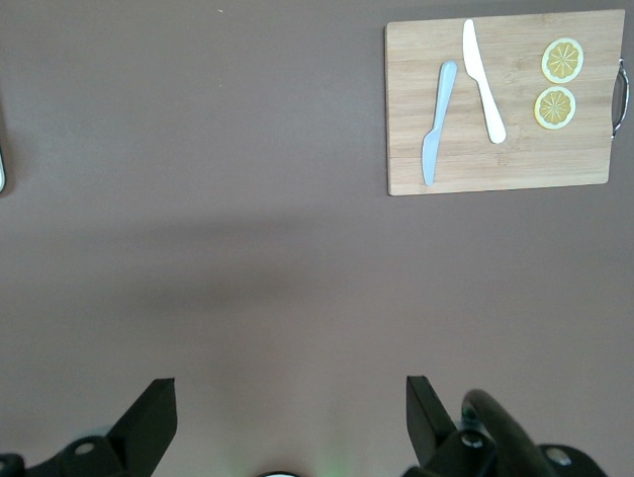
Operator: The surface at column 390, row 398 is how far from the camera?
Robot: 65.6cm
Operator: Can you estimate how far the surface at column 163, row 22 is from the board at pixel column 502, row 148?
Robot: 51.4cm
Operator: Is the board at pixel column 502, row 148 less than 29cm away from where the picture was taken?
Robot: nope
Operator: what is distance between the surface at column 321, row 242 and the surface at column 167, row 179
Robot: 24.9cm
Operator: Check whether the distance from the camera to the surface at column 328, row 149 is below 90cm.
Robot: yep
